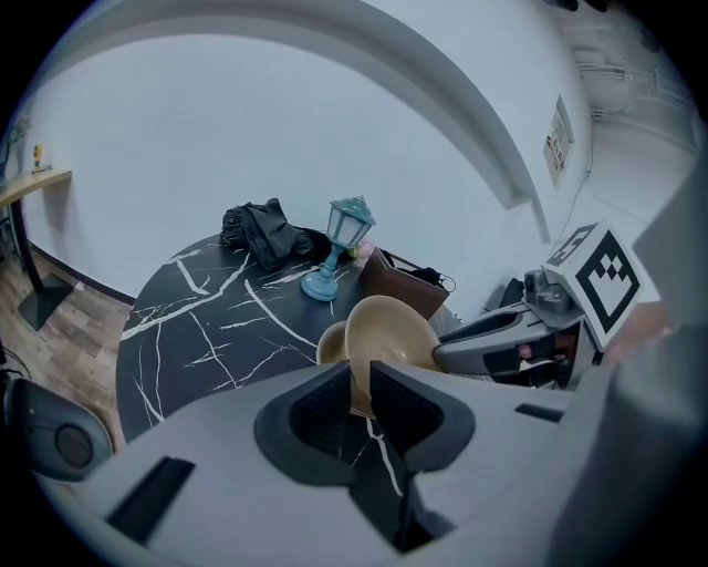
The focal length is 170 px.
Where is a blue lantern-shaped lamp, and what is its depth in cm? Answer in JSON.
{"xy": [350, 215], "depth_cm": 23.5}
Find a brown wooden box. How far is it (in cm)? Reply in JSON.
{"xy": [379, 278], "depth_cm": 35.6}
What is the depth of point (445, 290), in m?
0.39
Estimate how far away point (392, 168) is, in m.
0.55
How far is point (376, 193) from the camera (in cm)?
58.8
